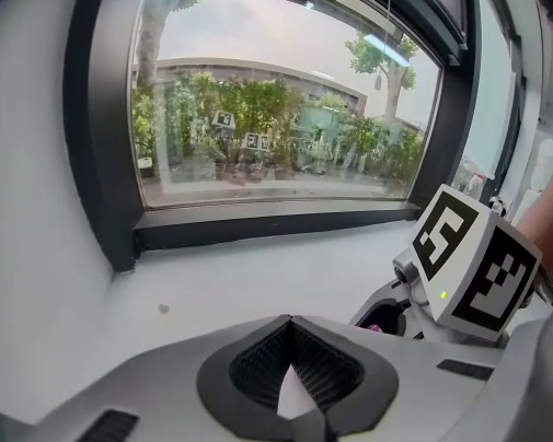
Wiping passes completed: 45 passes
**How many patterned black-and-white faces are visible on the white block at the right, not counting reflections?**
Two patterned faces are visible on the block.

**Pick the nearer of the sill near x=264, y=276 and pixel x=371, y=214.**
The sill near x=264, y=276.

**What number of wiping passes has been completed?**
45 passes

**What's the spatial distance between the sill near x=264, y=276 and pixel x=255, y=260 (cm)?**
~3.9cm.

**Distance, pixel x=371, y=214 to pixel x=264, y=159 (cm)?**
~32.8cm.

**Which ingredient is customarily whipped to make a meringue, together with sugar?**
Egg whites

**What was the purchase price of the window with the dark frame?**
The photo cannot show that.

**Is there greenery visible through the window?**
Yes, there is.

